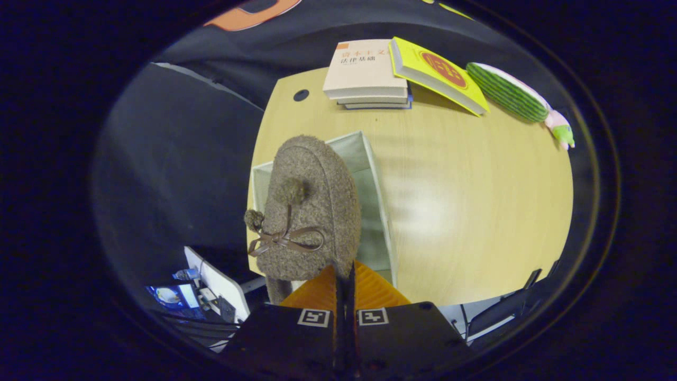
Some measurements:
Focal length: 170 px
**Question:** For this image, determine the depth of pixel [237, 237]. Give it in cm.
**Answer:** 91.5 cm

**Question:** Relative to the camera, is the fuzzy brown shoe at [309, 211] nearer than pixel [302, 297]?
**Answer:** nope

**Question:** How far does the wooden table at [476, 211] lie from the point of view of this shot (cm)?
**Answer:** 30.0 cm

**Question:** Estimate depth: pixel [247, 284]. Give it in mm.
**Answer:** 815 mm

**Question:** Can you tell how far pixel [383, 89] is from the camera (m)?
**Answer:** 0.271 m

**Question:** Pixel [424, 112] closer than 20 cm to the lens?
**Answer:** nope

